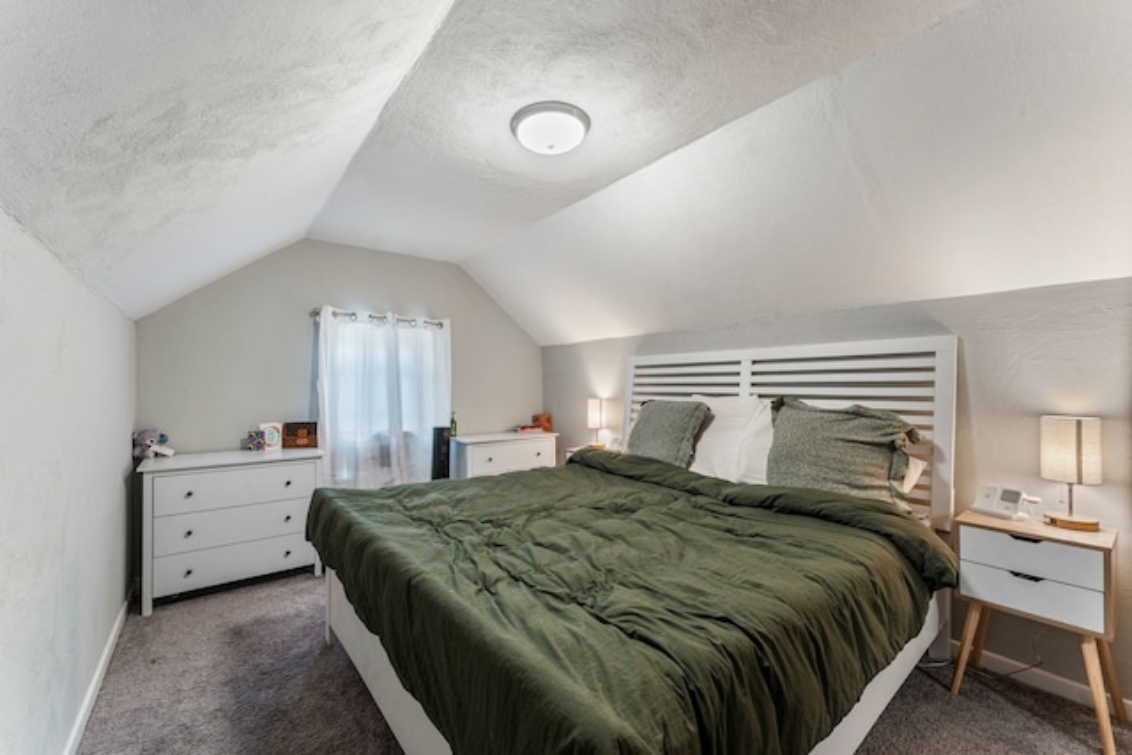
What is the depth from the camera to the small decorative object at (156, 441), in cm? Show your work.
Opposite edges: (132, 449), (174, 449)
Real span across the view: about 24.2 cm
Span in the image = 174 - 132 = 42 px
Focal length: about 490 px
Distance from the camera = focal length * real span / span in the image = 490 * 24.2 / 42 = 282.3 cm
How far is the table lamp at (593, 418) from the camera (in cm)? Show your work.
Opposite edges: (594, 397), (594, 445)
Real span across the view: about 39.6 cm
Span in the image = 445 - 397 = 48 px
Distance from the camera = focal length * real span / span in the image = 490 * 39.6 / 48 = 404.2 cm
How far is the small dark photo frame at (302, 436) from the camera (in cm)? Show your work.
Opposite edges: (282, 435), (317, 435)
Real span across the view: about 24.2 cm
Span in the image = 317 - 282 = 35 px
Distance from the camera = focal length * real span / span in the image = 490 * 24.2 / 35 = 338.8 cm
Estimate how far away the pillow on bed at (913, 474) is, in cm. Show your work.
Opposite edges: (915, 457), (904, 495)
Real span across the view: about 17.7 cm
Span in the image = sqrt((915 - 904)^2 + (495 - 457)^2) = 40 px
Distance from the camera = focal length * real span / span in the image = 490 * 17.7 / 40 = 216.8 cm
